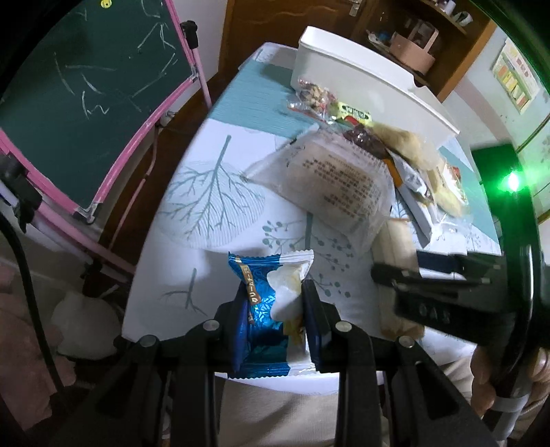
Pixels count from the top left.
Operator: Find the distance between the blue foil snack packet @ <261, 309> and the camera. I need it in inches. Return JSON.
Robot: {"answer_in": 3.9}
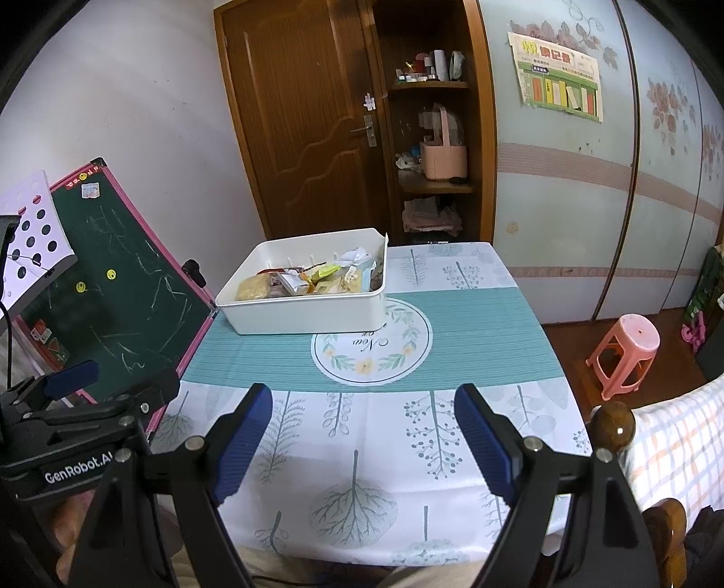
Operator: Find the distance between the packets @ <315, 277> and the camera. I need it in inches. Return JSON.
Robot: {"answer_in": 21.9}
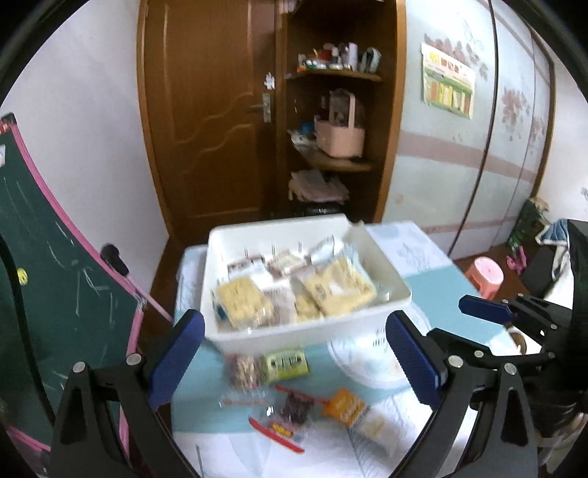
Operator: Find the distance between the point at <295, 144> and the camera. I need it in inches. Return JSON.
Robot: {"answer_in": 45.9}
